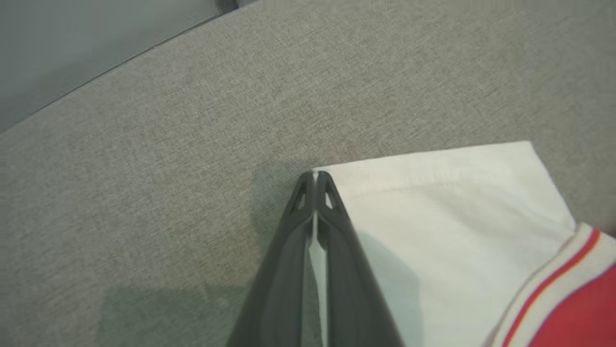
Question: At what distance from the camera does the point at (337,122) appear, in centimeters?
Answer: 12.4 centimeters.

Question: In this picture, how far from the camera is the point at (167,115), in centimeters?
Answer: 12.3 centimeters.

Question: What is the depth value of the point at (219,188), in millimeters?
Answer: 114 millimeters.

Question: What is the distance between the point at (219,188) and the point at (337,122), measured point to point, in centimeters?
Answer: 6.8 centimeters.

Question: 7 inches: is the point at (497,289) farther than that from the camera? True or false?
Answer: False.

